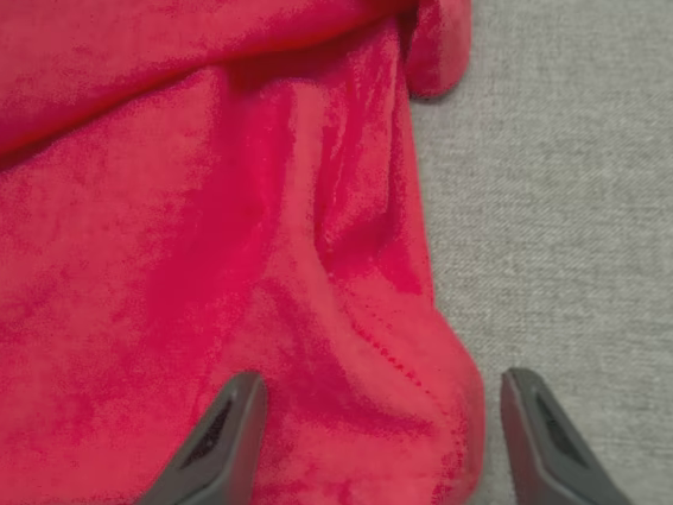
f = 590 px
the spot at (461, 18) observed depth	0.154 m
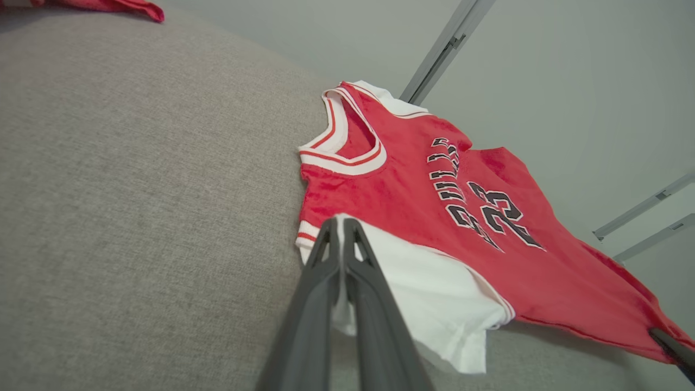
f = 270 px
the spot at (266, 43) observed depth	0.639 m
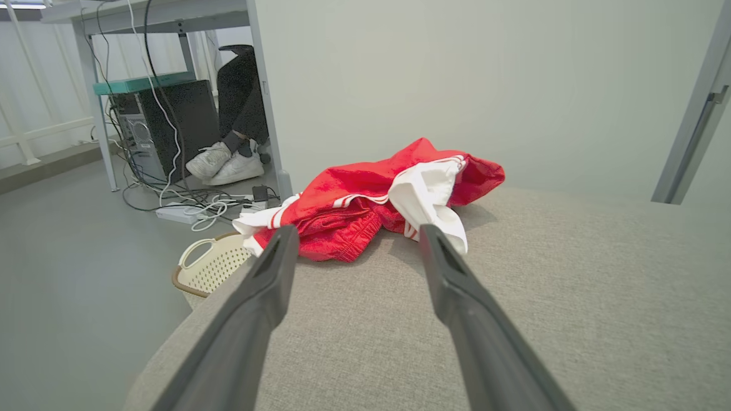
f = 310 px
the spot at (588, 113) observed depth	0.651 m
